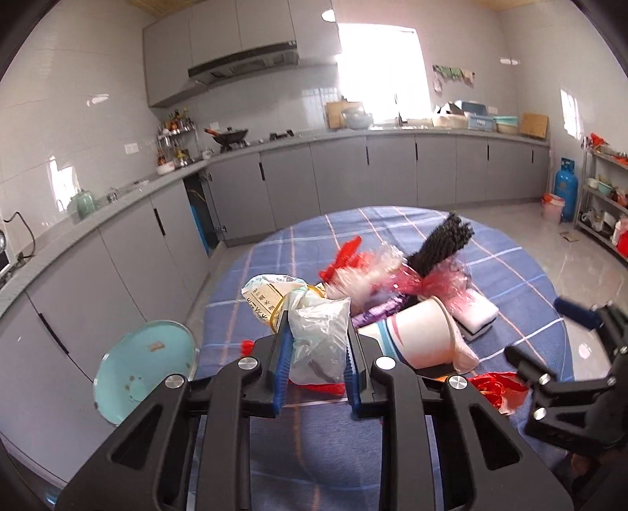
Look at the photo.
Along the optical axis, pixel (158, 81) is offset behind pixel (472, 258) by 1.04 m.
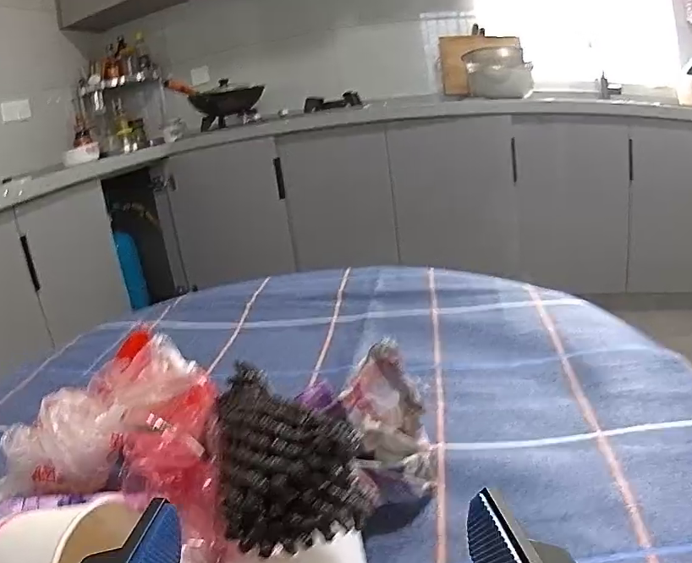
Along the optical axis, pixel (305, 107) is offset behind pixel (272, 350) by 1.52 m.
